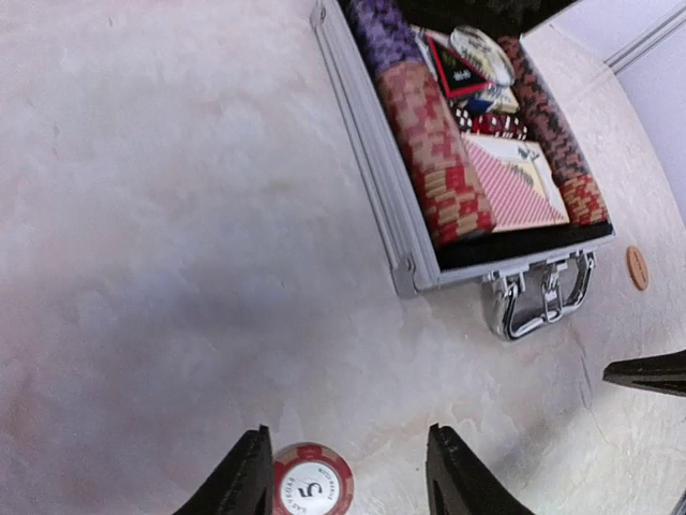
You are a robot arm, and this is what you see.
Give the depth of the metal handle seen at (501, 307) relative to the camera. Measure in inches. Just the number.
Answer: 7.5
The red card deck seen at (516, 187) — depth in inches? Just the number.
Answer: 8.5
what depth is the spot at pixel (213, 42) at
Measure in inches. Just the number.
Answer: 7.6
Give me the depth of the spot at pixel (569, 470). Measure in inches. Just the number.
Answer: 7.9
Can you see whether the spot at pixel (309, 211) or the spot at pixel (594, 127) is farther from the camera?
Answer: spot at pixel (594, 127)
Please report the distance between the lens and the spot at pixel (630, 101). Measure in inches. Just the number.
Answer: 23.6
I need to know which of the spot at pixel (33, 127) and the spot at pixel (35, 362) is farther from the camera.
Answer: spot at pixel (33, 127)
